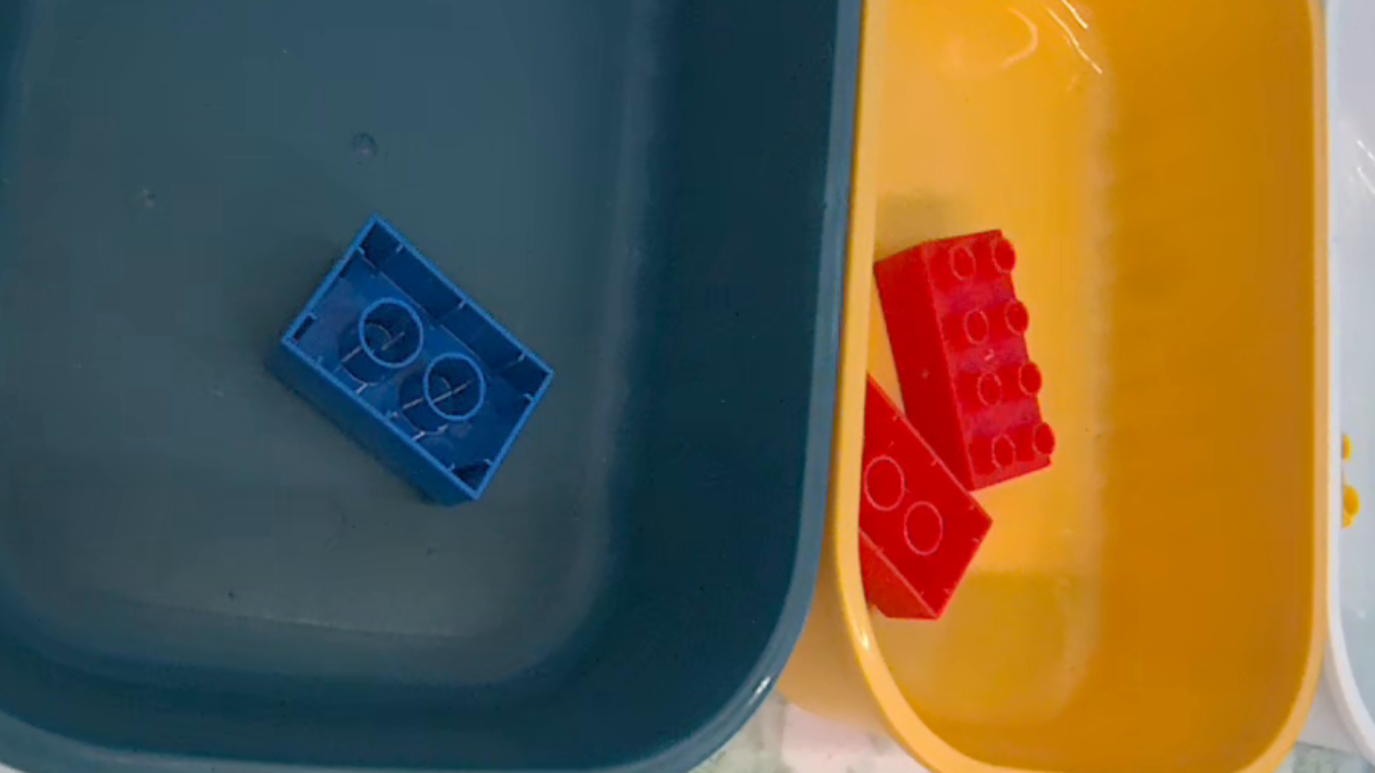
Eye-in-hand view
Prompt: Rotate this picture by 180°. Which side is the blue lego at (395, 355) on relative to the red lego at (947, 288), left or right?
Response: right

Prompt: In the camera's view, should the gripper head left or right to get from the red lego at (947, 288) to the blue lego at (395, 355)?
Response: left

